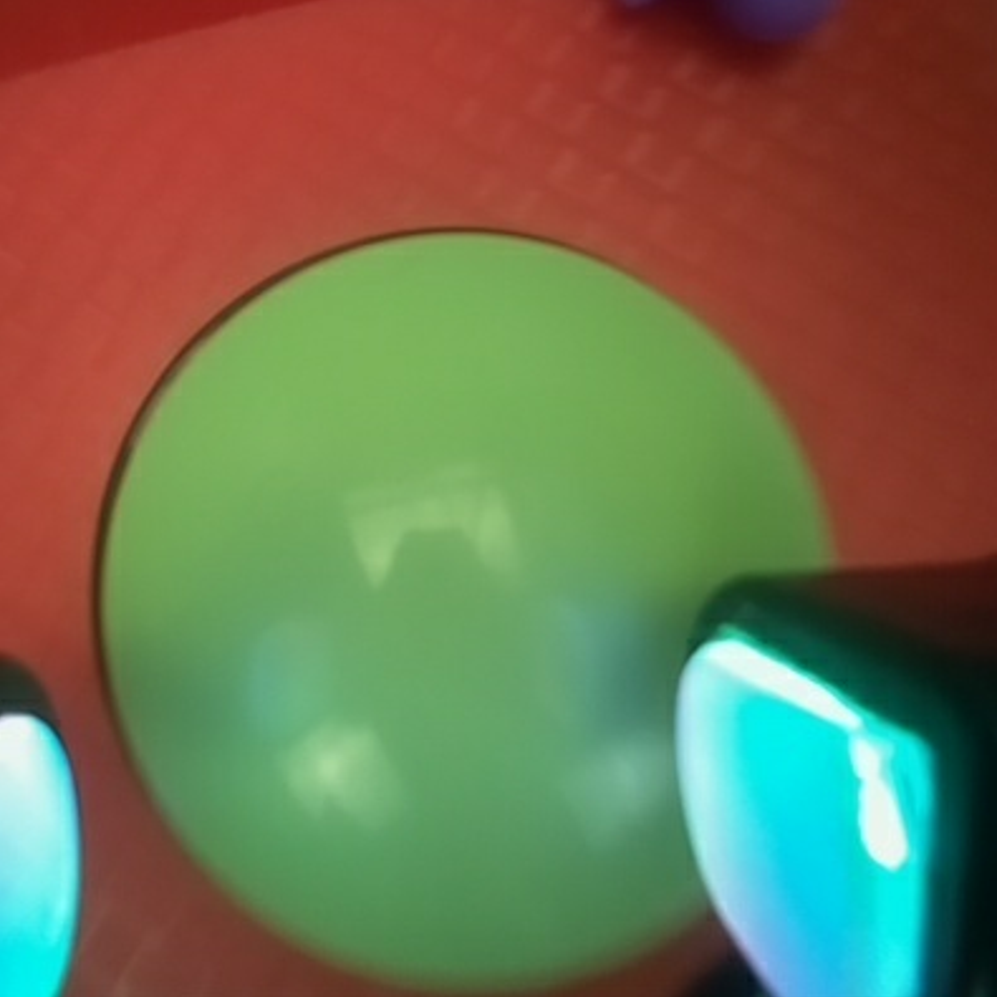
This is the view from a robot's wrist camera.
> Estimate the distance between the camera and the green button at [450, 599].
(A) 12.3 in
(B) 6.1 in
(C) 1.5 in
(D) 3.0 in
(D) 3.0 in
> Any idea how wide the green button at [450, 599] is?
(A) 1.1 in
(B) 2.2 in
(B) 2.2 in
